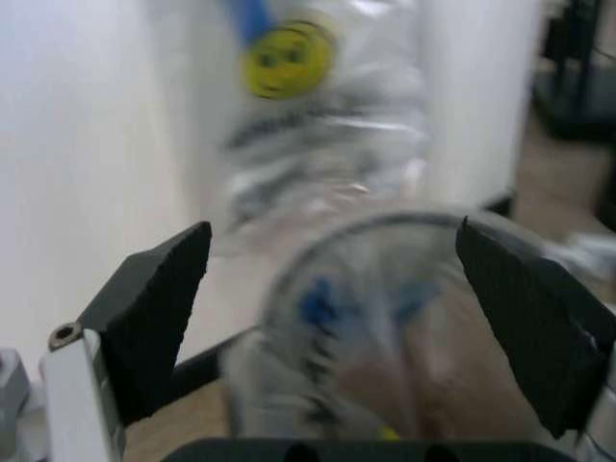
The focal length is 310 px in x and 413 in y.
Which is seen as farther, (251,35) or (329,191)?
(329,191)

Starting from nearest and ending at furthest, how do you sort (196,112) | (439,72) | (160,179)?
(196,112) → (160,179) → (439,72)

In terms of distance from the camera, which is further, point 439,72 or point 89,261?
point 439,72

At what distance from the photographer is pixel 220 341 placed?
0.505 meters

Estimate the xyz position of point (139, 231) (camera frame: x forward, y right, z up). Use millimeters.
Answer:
(407, -218, 1)

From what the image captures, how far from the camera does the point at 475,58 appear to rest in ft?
1.648

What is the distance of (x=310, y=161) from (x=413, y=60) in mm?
158

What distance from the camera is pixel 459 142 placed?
21.45 inches

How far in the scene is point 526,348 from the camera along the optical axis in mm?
93

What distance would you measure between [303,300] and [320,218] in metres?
0.172

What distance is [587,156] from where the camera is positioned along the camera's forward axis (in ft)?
2.686

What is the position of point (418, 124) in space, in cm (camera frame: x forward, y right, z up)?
(40.9, 14.6, 10.6)

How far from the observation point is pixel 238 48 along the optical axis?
348 millimetres

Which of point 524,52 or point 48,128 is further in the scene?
point 524,52

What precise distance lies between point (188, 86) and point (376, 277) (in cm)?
24.2

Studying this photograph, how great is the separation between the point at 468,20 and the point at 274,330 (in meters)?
0.460

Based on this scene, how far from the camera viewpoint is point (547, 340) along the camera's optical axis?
0.085m

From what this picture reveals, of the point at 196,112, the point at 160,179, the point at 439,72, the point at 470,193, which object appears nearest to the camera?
the point at 196,112

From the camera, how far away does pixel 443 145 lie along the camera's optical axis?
0.534 m

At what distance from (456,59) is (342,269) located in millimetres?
353

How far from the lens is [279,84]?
1.276 ft

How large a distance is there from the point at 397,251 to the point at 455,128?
30.4cm

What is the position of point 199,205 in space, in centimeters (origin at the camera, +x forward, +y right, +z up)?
(35.6, -12.1, 2.3)
